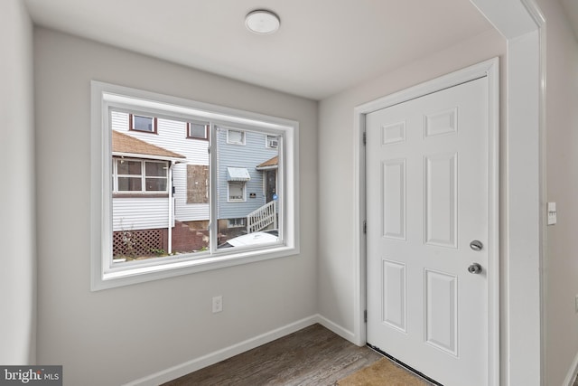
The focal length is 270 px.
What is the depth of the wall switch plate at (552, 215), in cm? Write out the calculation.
Opposite edges: (551, 201), (552, 225)
True size ≈ 12.3 cm
Size in pixels = √((552 − 551)² + (225 − 201)²) = 24 px
Distance = focal length × true size / size in pixels = 270 × 12.3 / 24 = 138.4 cm
